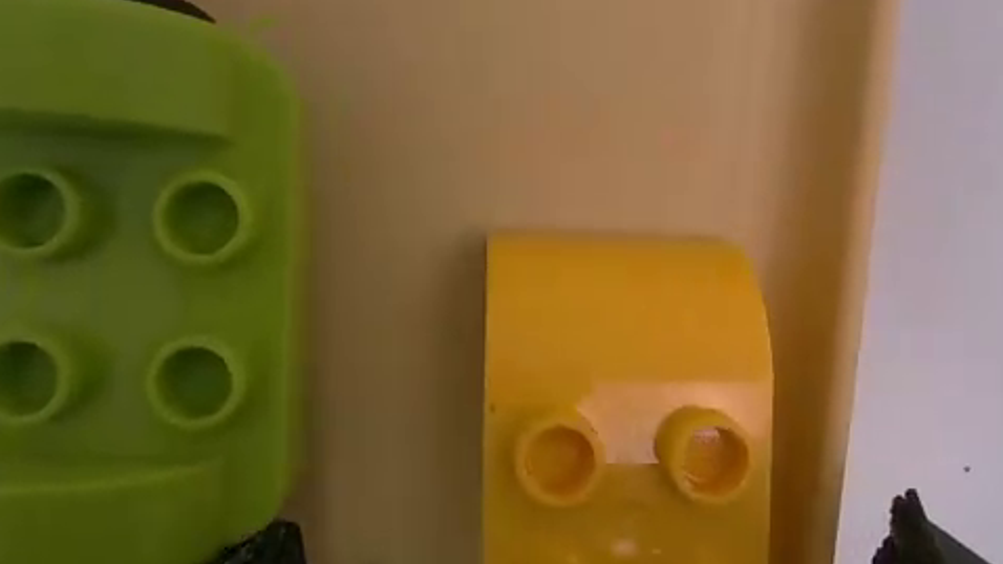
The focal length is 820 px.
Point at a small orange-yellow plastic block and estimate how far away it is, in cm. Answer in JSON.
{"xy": [628, 344], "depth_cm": 8.9}
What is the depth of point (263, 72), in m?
0.08
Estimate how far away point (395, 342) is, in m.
0.11
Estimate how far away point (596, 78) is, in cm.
10.9
